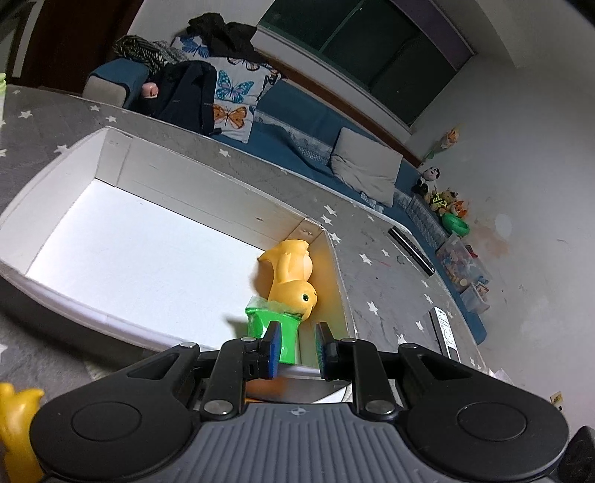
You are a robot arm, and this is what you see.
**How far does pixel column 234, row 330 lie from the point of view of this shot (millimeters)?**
I'd estimate 241 mm.

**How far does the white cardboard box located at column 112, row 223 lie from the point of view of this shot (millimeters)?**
I'd estimate 226 mm.

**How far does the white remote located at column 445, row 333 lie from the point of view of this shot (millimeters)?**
I'd estimate 463 mm.

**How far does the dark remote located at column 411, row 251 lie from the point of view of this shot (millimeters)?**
I'd estimate 669 mm.

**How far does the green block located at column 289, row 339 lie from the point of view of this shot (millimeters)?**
I'd estimate 235 mm.

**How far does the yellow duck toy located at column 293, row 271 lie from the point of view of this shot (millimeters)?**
I'd estimate 275 mm.

